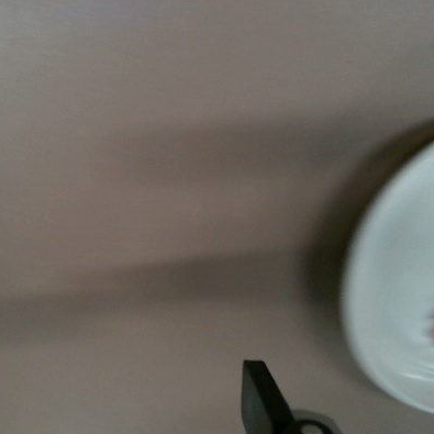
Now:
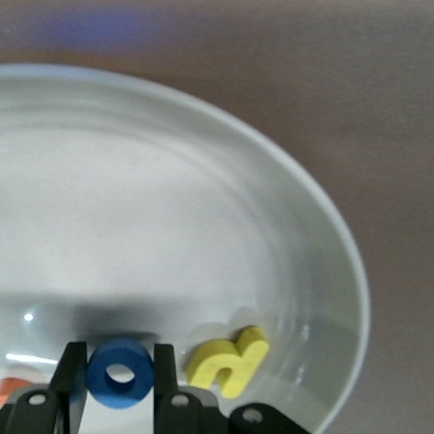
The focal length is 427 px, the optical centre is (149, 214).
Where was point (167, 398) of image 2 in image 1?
on the gripper
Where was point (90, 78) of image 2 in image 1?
out of view
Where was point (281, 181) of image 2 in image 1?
out of view
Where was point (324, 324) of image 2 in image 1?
out of view
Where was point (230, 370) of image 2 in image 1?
out of view
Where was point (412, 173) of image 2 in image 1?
out of view
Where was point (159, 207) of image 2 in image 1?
out of view
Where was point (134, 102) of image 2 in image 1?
out of view
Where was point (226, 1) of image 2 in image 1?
out of view
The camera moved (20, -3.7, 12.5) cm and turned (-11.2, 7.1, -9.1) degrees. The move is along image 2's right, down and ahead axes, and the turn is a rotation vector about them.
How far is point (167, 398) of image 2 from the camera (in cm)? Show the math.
Match in image 1: it moves with the camera, so can't triangulate
Depth ≈ 11.8 cm
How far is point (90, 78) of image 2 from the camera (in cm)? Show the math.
Match in image 1: out of view, so can't triangulate
Depth ≈ 9.8 cm
